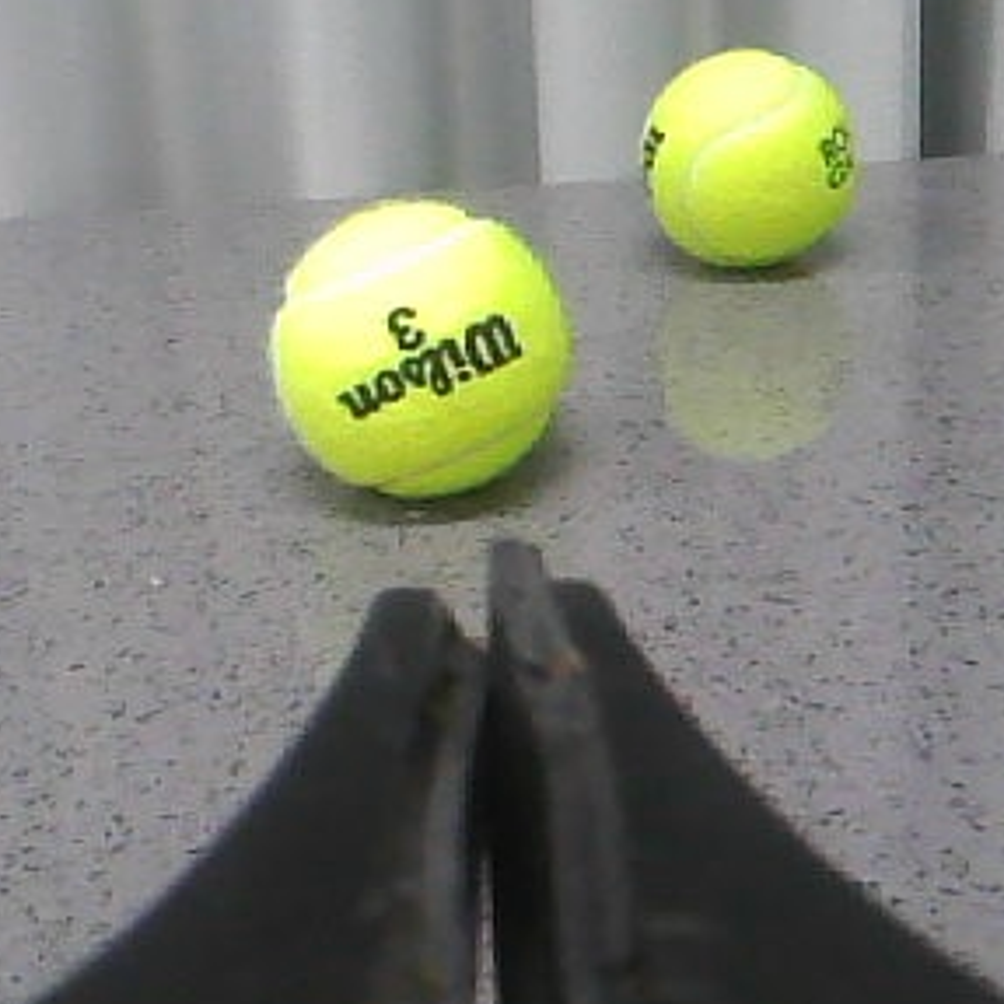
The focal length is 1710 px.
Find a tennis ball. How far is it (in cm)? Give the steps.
Location: (425, 341)
Edges: (373, 489), (465, 213)
Size in the image = √((465 - 373)² + (489 - 213)²) = 291 px
True size ≈ 6.5 cm
Distance from the camera = focal length · true size / size in the image = 1710 · 6.5 / 291 = 38.2 cm
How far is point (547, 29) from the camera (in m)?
0.659
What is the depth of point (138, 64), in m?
0.676
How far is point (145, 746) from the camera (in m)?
0.305
